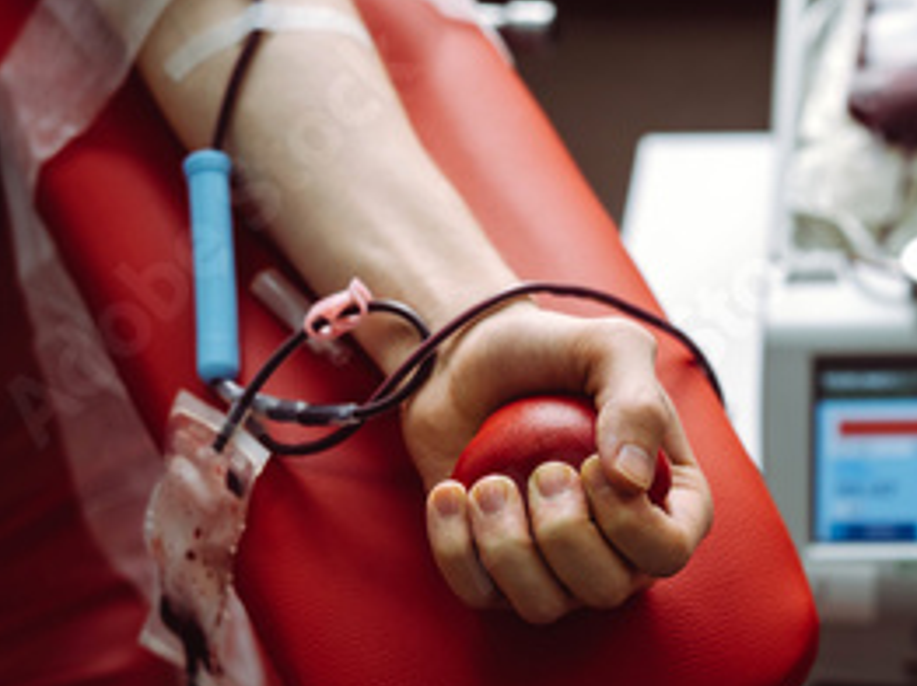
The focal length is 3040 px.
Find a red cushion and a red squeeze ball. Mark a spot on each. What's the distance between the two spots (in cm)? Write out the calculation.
Red cushion: at (362, 498), depth ≈ 108.2 cm
Red squeeze ball: at (540, 442), depth ≈ 103.5 cm
Offset across the image ≈ 6.9 cm
Depth offset = 108.2 - 103.5 = 4.7 cm
Total distance = √(offset across the image² + depth offset²) = √(6.9² + 4.7²) = 8.3 cm
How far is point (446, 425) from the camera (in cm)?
108.2
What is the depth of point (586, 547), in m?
1.005
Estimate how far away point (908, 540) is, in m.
1.363
